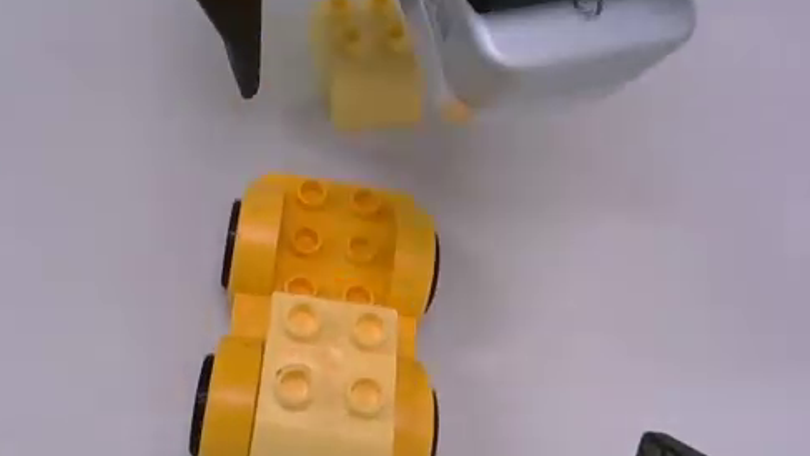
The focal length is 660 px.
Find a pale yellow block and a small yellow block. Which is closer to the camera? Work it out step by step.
Pale yellow block: at (330, 403), depth ~ 15.0 cm
Small yellow block: at (371, 87), depth ~ 22.8 cm
Compare the depths: 15.0 < 22.8
Closer to the camera: pale yellow block
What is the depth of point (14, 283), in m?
0.194
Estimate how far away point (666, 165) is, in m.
0.251
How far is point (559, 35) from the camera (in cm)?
10.7
